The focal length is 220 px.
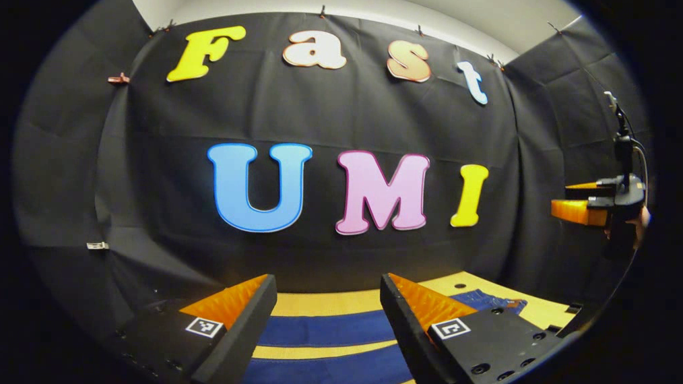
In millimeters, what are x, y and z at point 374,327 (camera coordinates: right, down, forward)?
(103, 469, 537)

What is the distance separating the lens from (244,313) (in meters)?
0.084

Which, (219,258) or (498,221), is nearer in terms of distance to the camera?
(219,258)

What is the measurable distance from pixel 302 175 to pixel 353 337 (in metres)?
0.567

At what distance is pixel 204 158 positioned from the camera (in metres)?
0.565

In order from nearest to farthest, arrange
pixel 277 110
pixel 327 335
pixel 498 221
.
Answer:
pixel 327 335 < pixel 277 110 < pixel 498 221

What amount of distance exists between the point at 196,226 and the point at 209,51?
719 millimetres

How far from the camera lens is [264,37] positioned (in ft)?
1.825

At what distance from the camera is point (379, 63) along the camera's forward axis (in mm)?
647

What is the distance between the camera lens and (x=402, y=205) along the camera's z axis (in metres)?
0.725

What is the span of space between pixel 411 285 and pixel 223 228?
65.0cm

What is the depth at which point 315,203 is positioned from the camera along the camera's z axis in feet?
2.164

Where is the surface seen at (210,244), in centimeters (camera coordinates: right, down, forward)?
(-42.9, 20.3, 60.9)

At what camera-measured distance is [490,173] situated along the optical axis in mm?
815

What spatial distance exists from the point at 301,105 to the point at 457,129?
0.602 m

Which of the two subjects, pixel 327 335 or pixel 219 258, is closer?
pixel 327 335

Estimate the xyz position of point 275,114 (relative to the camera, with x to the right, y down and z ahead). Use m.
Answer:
(-0.198, -0.264, 0.598)

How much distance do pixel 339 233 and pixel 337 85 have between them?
1.790 feet

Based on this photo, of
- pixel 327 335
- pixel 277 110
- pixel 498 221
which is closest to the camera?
pixel 327 335

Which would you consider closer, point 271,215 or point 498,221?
point 271,215

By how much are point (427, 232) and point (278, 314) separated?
636mm

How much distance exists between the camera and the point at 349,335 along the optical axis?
494mm

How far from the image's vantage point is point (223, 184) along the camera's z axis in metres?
0.584
